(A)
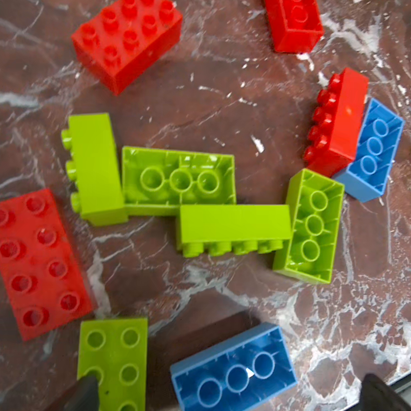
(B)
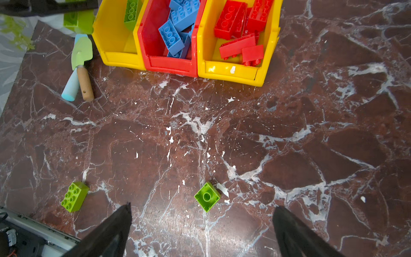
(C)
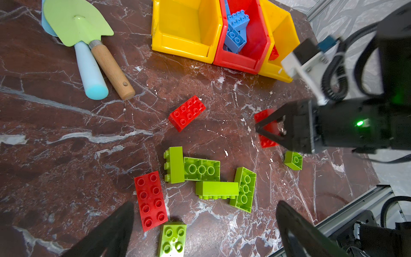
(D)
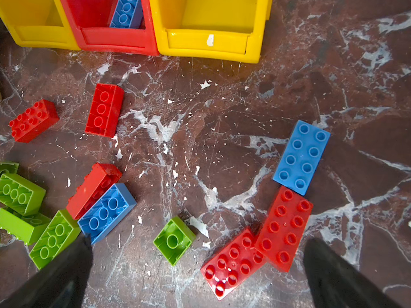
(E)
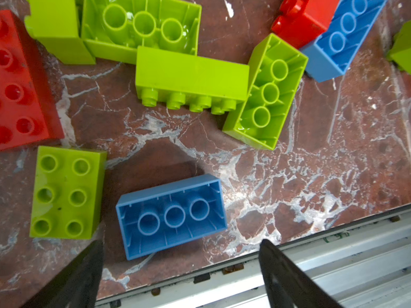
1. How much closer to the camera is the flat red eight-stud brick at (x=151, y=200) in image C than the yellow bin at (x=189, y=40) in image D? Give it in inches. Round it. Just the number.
2
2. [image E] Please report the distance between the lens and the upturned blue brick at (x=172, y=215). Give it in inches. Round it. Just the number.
5
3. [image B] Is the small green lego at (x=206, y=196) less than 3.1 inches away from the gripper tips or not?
no
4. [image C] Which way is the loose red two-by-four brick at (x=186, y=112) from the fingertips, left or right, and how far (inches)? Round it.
left 1
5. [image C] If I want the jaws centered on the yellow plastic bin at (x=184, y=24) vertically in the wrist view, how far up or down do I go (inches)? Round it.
up 5
